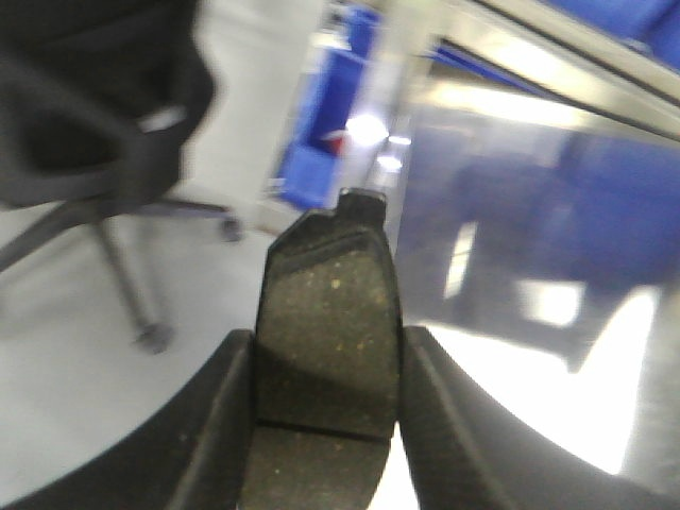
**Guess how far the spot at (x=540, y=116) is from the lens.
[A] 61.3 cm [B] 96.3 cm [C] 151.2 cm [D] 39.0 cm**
A

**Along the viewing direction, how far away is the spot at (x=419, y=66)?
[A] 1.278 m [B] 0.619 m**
B

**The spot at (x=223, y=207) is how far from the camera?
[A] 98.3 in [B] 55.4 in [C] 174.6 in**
B

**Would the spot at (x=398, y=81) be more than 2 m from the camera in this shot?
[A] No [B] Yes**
A

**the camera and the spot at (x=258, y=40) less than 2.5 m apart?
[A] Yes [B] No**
A

